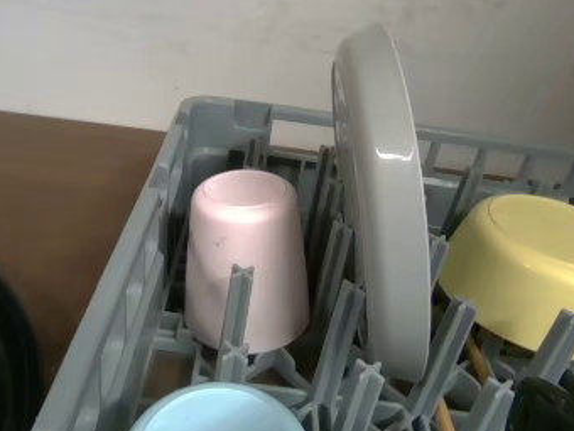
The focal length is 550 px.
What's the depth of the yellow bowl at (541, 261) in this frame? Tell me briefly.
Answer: Somewhere near 290mm.
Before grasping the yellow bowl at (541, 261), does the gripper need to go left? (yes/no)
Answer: No
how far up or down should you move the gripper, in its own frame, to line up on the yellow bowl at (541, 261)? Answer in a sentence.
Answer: It's 77mm down.
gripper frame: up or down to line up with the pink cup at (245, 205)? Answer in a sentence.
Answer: It's down in the gripper's frame.
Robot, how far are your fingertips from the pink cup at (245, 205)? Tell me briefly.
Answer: Roughly 190mm.
